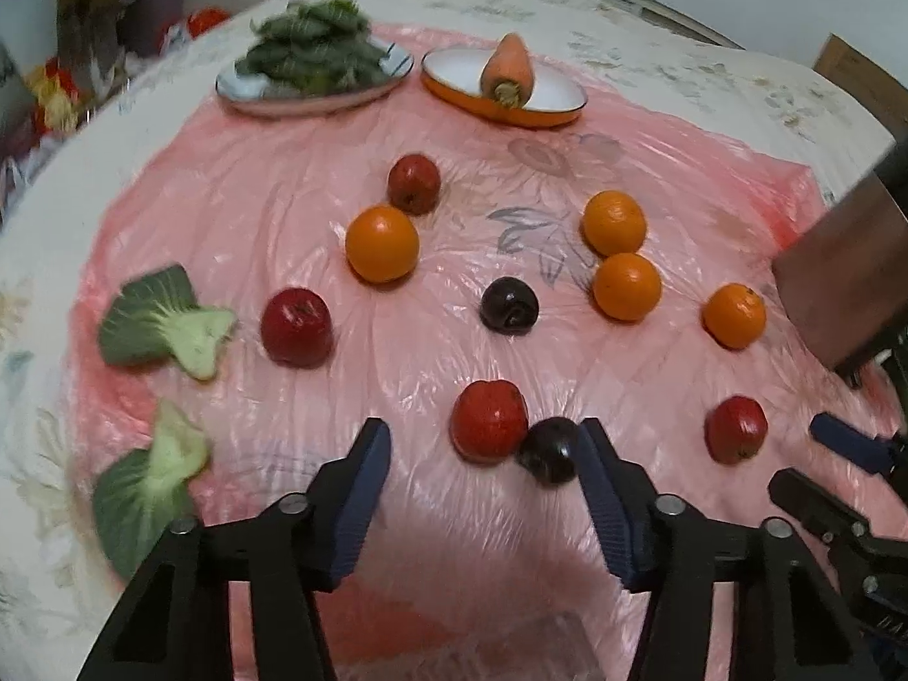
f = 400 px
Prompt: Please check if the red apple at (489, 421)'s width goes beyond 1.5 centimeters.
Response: yes

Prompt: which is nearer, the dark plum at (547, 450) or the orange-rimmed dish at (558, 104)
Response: the dark plum

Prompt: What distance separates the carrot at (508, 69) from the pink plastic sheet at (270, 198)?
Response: 22.6 centimeters

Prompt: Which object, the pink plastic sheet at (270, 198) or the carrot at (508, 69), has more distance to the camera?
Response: the carrot

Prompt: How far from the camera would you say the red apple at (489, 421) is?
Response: 14.6 centimeters

